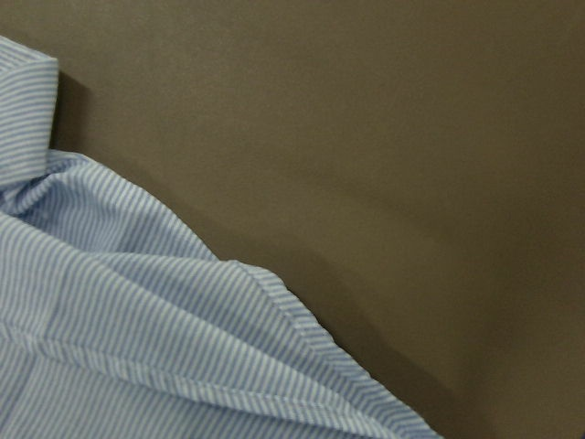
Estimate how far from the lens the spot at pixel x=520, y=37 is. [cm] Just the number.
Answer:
15.2
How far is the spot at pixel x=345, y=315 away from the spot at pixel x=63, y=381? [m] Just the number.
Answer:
0.107
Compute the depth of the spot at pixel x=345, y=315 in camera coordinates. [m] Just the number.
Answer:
0.153
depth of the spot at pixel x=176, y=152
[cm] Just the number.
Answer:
16.6
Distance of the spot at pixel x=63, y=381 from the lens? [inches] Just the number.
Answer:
6.2
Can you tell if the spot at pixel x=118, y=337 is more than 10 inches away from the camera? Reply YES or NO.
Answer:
NO
